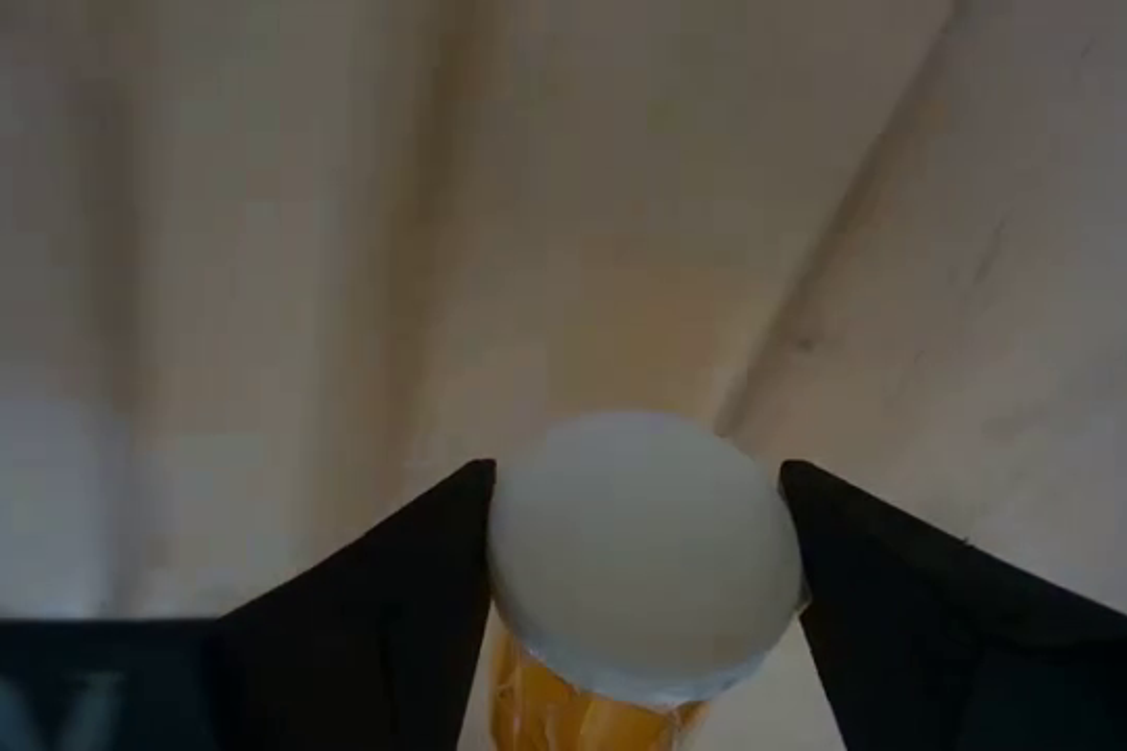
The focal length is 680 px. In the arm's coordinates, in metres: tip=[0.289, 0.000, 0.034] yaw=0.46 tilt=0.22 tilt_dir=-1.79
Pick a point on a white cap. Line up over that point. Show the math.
White cap: at (643, 543)
Where the gripper would land: (647, 499)
Error right in the picture ≈ 0.000 m
Error up in the picture ≈ 0.007 m (as if seen from straight overhead; perspective puts the point's pixel below the landing spot)
Picture right, in the arm's axes = (cos(yaw), sin(yaw)) = (cos(0.46), sin(0.46)) = (0.896, 0.444)
Picture up, in the arm's axes = (-sin(yaw), cos(yaw)) = (-0.444, 0.896)
Move = error right × picture right + error up × picture up = 0.000 × (0.896, 0.444) + 0.007 × (-0.444, 0.896) = (-0.003, 0.006) m
Target = tip + move = (0.289, 0.000) + (-0.003, 0.006) = (0.286, 0.006) m
Distance to move = √((-0.003)² + 0.006²) = 0.007 m
Lined up already (within 0.02 m)? 0.007 < 0.02, so yes
